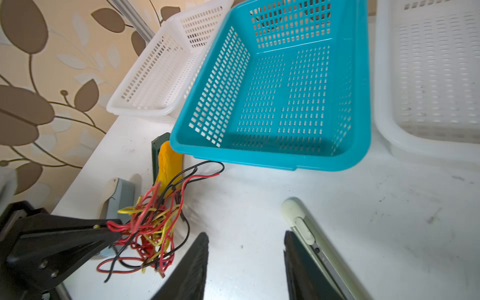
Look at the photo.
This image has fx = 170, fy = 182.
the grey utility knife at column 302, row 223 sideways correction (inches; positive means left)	-3
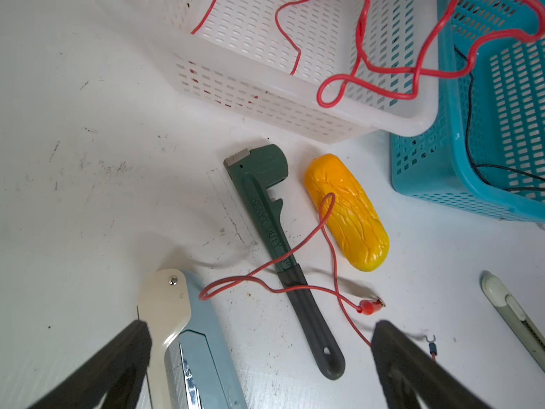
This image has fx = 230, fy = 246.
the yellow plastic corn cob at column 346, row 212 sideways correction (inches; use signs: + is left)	-3
